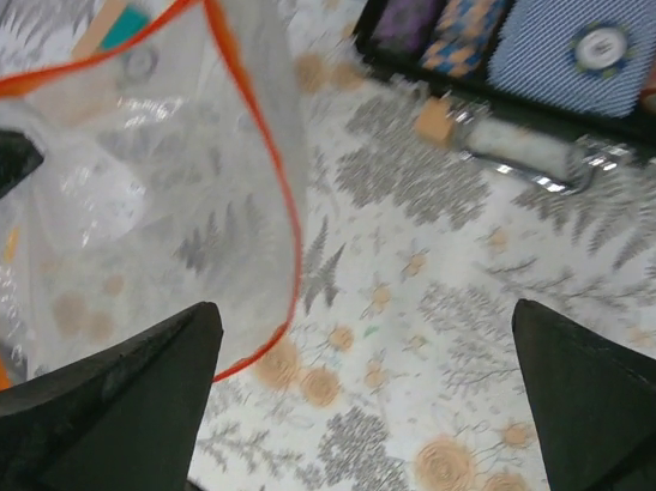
Q: Depth of point x=635, y=258 from the viewer?
A: 0.324 m
Q: Is point x=253, y=431 further back in the scene than point x=548, y=430? Answer yes or no.
A: yes
Q: For this image, determine the depth of point x=357, y=79.
A: 0.421 m
Q: which one is more distant point x=163, y=386 or point x=489, y=262
A: point x=489, y=262
Q: Please estimate how far point x=357, y=79 lies from point x=590, y=261.
A: 0.227 m
Q: Is the separation between point x=590, y=261 and the camera under 0.2 m? Answer yes or no.
A: no
Q: Kindly provide the distance between point x=489, y=262 and point x=635, y=258.
A: 0.094 m
